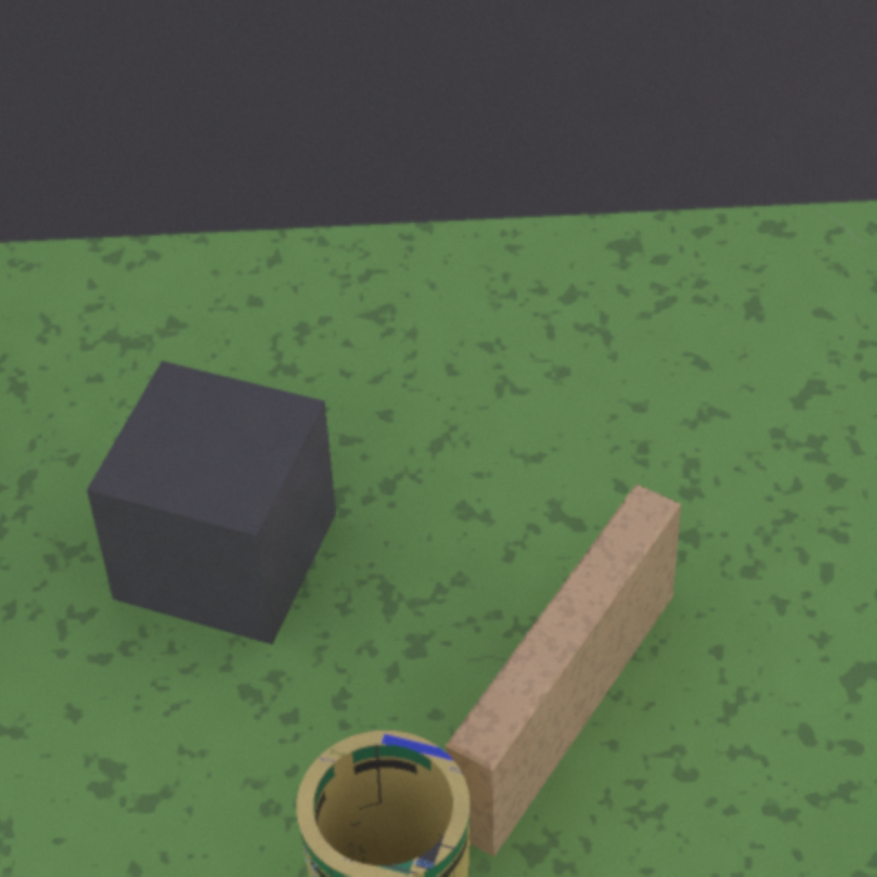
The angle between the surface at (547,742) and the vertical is 0 degrees.
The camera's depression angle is 49 degrees.
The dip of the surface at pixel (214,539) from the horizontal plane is 90 degrees.
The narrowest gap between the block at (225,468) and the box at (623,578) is 6.0 centimeters.
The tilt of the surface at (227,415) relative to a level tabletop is 0 degrees.
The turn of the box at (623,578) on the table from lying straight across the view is 58 degrees.
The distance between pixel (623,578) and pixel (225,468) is 9.0 centimeters.
